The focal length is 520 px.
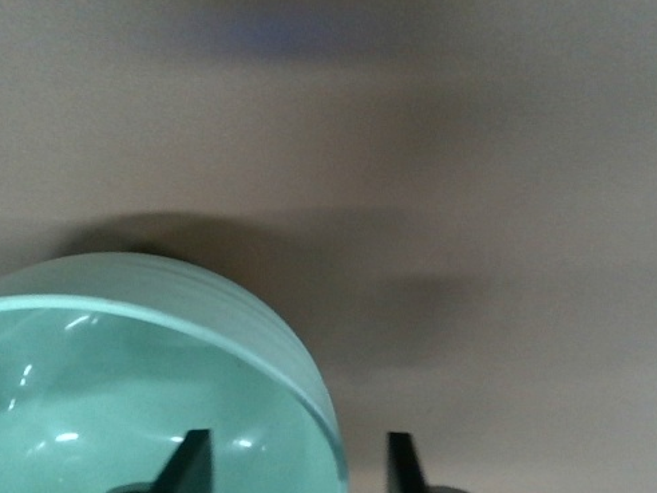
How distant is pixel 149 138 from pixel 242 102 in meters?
0.030

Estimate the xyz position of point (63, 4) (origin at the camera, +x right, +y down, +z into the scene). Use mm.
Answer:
(-68, -62, 136)

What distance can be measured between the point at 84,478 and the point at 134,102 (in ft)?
0.447

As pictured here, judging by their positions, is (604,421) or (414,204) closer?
(414,204)

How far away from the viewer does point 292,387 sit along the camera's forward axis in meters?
0.127

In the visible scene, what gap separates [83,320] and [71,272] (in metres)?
0.061

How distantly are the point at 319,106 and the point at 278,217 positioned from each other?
1.50 inches

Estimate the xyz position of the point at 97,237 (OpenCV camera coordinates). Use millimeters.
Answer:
(-76, -3, 172)

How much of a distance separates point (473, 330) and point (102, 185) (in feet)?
0.449

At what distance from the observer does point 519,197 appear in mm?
163

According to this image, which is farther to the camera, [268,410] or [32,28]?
[268,410]

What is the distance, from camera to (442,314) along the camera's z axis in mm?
187

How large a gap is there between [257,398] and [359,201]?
0.086 metres

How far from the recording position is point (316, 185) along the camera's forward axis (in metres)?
0.161

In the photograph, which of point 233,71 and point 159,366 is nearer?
point 233,71

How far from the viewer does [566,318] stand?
188 millimetres

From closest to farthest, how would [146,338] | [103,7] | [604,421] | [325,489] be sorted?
[103,7] < [325,489] < [146,338] < [604,421]

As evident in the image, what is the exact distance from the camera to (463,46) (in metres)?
0.140

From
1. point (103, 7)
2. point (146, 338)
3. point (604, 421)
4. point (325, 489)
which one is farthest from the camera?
point (604, 421)

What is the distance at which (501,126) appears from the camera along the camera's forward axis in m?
0.151

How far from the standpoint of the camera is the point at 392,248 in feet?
0.568

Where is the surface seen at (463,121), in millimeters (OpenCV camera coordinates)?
(39, -36, 150)

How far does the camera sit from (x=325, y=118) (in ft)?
0.494
